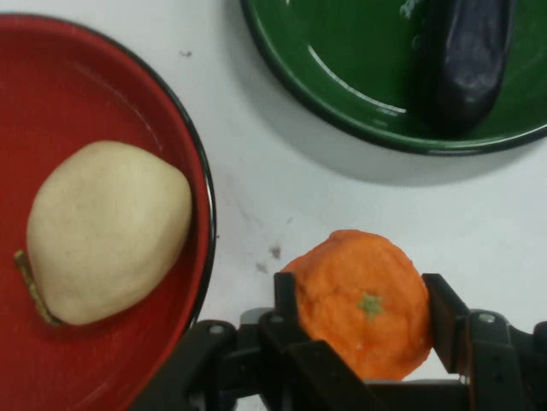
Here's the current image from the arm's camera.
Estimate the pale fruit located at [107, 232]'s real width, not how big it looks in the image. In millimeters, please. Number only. 67
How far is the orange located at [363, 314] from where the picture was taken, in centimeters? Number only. 15.9
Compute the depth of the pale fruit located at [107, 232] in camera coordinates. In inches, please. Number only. 8.9
